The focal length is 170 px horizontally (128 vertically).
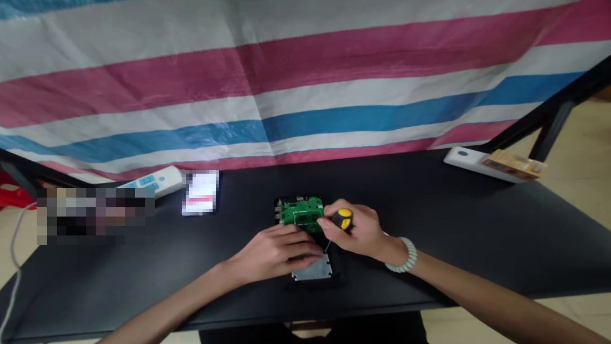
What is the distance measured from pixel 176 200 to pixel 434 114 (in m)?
0.624

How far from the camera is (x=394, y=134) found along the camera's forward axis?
413mm

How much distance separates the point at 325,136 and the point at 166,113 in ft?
1.017

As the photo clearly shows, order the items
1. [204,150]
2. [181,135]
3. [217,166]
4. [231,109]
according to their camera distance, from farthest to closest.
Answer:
[217,166], [204,150], [181,135], [231,109]

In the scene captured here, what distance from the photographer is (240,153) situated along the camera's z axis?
42.4 cm

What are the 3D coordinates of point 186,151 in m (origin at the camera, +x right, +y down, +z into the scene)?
(-0.285, -0.065, 0.397)

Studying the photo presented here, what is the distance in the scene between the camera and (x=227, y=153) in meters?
0.419

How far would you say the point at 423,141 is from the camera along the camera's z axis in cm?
48.0

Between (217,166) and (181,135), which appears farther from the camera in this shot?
(217,166)

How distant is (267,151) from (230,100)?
16.7 cm

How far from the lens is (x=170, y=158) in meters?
0.415

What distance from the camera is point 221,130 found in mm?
346

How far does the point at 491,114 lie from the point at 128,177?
3.199 feet

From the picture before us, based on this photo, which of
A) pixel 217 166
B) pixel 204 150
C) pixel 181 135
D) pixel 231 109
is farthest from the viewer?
pixel 217 166

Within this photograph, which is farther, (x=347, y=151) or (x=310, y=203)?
(x=347, y=151)

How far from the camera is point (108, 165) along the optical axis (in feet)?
1.284

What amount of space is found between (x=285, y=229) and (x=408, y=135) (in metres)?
0.389

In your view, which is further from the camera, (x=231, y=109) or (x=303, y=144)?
(x=303, y=144)

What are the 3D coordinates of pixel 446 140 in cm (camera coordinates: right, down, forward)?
(38.3, -11.2, 51.9)

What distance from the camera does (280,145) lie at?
1.362 feet

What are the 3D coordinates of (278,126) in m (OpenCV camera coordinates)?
(-0.056, -0.125, 0.363)

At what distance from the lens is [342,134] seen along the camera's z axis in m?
0.409

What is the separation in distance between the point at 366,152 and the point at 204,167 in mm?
444
